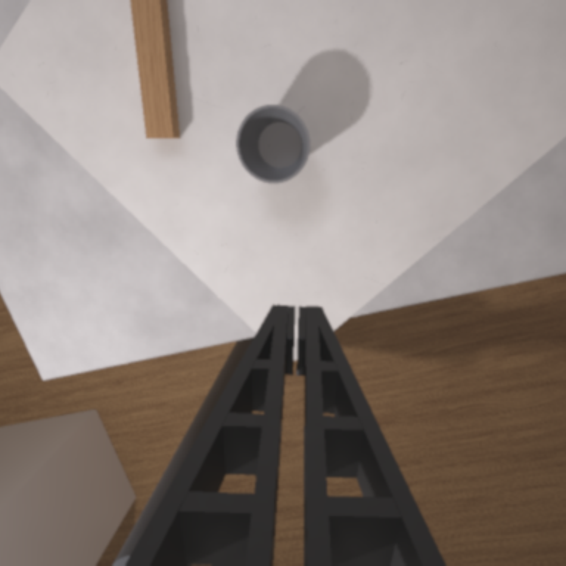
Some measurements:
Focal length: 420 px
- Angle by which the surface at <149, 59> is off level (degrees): 0
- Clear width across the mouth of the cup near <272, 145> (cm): 5.2
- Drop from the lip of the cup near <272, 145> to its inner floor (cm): 3.6
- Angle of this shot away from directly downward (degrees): 19
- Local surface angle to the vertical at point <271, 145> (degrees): 90
